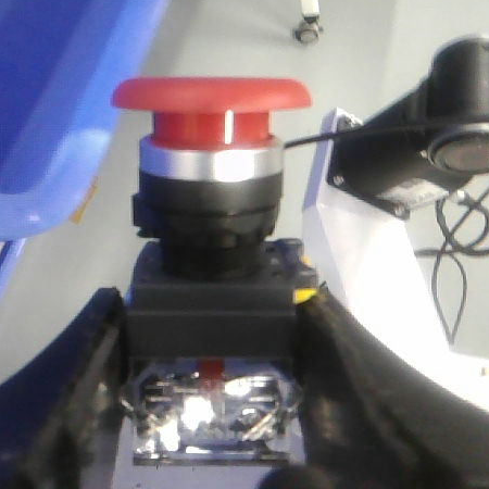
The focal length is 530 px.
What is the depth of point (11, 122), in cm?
33.7
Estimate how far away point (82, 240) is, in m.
1.085
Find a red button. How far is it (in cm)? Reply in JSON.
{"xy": [201, 113], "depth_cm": 9.5}
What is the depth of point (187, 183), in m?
0.098
